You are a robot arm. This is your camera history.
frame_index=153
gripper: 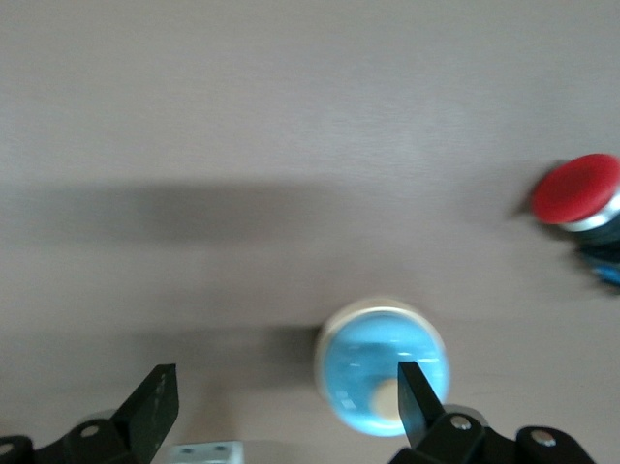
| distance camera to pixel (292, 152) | 17.7 cm |
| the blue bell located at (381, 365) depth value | 16.2 cm |
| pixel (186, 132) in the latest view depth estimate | 17.4 cm |
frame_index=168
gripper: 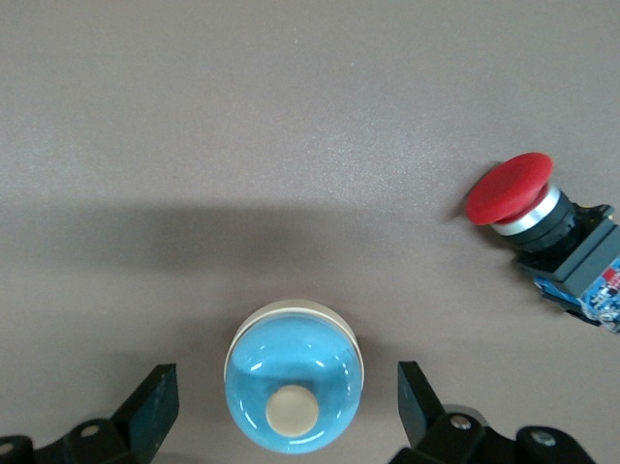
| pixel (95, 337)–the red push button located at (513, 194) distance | 19.0 cm |
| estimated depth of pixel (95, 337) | 17.3 cm |
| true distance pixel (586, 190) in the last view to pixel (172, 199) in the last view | 18.9 cm |
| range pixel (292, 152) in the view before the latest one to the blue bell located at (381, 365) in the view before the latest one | 10.4 cm |
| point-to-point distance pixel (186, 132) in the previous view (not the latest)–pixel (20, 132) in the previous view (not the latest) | 7.6 cm |
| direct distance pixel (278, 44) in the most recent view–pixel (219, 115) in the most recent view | 4.1 cm |
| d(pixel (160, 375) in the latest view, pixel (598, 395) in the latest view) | 20.1 cm |
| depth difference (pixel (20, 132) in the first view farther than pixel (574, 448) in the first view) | 7.9 cm |
